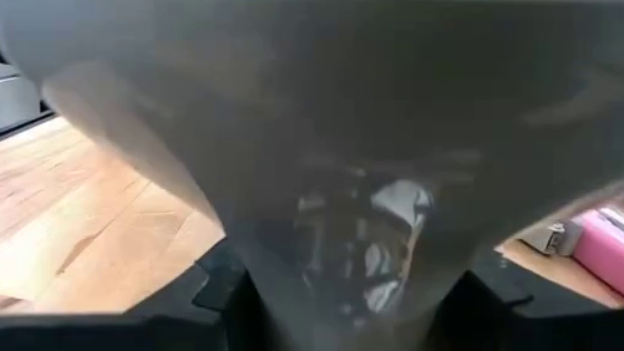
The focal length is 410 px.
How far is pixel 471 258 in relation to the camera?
0.07m

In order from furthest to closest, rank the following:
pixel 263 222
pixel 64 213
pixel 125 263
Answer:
pixel 64 213
pixel 125 263
pixel 263 222

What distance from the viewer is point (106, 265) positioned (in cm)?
22.7

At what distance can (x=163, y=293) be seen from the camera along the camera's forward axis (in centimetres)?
6.3

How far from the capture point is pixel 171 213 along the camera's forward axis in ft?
0.95

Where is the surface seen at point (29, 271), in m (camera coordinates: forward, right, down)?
(0.208, -0.152, 0.052)

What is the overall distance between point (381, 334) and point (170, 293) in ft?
0.12

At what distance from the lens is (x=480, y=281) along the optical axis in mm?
69

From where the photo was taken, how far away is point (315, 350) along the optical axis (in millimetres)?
73

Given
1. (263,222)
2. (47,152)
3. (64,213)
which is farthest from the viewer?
(47,152)

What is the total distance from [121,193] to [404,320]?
11.03 inches

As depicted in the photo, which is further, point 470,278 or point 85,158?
point 85,158

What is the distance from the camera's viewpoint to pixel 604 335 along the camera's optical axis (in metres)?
0.04

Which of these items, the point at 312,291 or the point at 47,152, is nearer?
the point at 312,291

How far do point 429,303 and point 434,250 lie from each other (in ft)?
0.04

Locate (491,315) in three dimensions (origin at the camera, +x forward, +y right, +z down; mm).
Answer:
(64, 28, 22)

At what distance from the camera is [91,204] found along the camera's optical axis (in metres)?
0.28

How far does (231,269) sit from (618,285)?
0.37 m

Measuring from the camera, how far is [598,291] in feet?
1.07

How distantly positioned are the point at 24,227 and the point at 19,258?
32 millimetres

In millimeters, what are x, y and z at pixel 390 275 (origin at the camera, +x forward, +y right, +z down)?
(65, 12, 16)

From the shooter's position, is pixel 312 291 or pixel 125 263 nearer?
pixel 312 291
